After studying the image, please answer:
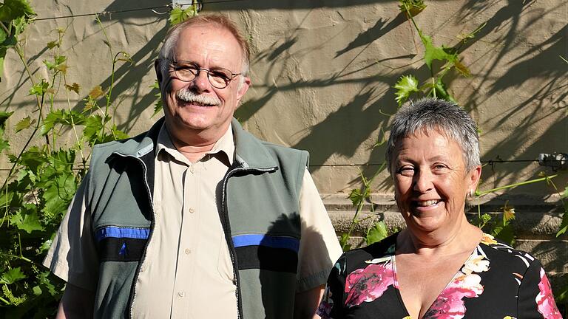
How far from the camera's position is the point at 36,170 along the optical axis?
4336 mm

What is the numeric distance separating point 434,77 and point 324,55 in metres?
0.62

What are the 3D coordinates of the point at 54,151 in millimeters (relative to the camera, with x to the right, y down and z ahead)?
(-1308, -44, 4414)

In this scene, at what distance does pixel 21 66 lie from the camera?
5051mm

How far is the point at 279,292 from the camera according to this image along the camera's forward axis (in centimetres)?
267

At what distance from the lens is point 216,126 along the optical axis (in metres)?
2.70

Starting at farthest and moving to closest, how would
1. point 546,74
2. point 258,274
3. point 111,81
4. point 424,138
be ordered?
point 111,81
point 546,74
point 258,274
point 424,138

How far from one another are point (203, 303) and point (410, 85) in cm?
186

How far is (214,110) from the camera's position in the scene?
8.81 feet

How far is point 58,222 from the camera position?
426cm

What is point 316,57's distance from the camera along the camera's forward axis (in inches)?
168

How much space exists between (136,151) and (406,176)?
3.29 ft

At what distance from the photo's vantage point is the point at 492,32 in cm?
390

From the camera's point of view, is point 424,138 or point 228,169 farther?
point 228,169

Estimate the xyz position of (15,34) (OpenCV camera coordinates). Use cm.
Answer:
(-154, -72, 443)

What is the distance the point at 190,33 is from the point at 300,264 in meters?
0.92

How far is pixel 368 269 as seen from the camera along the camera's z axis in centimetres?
231

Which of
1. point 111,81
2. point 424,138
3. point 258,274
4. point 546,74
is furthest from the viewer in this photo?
point 111,81

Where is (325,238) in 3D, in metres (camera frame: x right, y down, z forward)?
(0.15, 0.29, 2.81)

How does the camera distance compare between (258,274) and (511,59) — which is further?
(511,59)

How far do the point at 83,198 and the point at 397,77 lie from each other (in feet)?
6.44

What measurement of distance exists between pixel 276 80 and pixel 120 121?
1.07 metres

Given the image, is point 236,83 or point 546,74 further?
point 546,74
